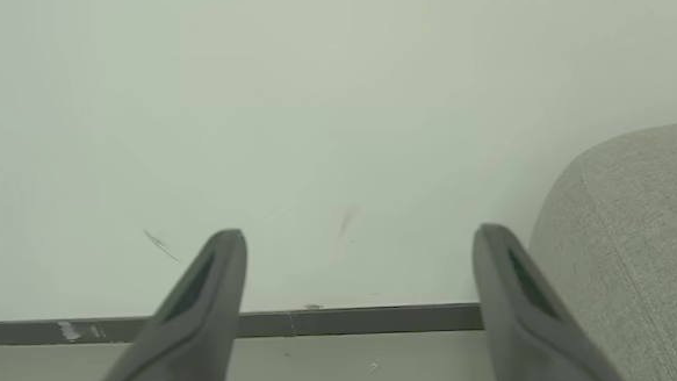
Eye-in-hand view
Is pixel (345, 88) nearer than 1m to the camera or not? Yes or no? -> Yes.
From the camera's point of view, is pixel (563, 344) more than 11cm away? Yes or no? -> No.
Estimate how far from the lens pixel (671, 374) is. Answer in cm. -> 27.9cm.
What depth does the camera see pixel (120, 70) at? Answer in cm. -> 63.4cm.
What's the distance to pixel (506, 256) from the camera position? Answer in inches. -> 3.8in.
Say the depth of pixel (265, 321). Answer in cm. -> 80.0cm.
